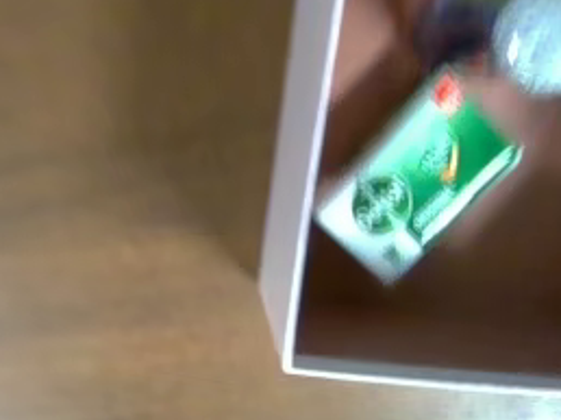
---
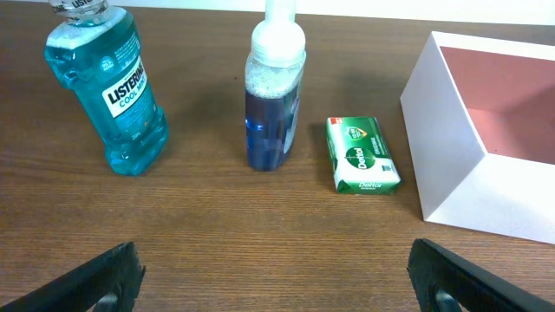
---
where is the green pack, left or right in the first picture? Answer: right
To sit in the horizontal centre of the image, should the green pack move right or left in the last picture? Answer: left
